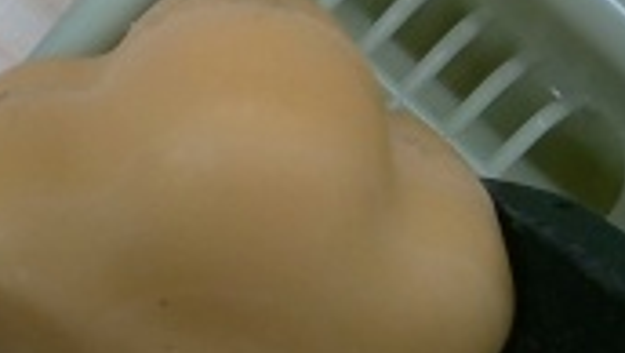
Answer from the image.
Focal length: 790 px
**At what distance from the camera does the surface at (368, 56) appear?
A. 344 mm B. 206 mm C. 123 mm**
C

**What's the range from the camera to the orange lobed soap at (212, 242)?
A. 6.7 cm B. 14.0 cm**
A

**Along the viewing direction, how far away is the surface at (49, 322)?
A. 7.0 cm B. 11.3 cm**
A

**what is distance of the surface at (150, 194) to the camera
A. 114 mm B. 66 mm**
B

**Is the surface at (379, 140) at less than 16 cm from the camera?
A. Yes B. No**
A

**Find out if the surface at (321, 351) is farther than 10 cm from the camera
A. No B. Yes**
A

